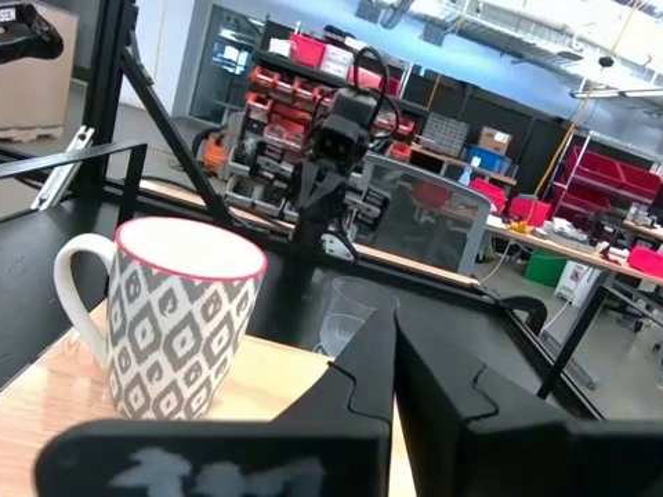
Question: Please tell me the depth of the point at (177, 151) as seen from the camera.
Answer: 0.71 m.

Question: The point at (290, 256) is how far from the camera?
Answer: 0.73 m.

Question: So how far is the point at (366, 112) from the point at (46, 79)?
Answer: 3.86 m.

Question: does the point at (631, 32) sit further than 2 m away from the lens
Answer: Yep.

Question: Determine whether the point at (615, 137) is positioned at a distance of less than 8 m from the camera.
Answer: Yep.

Question: Estimate the distance that separates the point at (290, 256) and the point at (177, 151).
Answer: 0.24 m.

Question: Along the viewing direction, how far away is the point at (46, 79)?
Answer: 3.50 m.

Question: I'm trying to figure out if the point at (366, 112) or the point at (449, 189) is closer to the camera. Which?
Answer: The point at (366, 112).

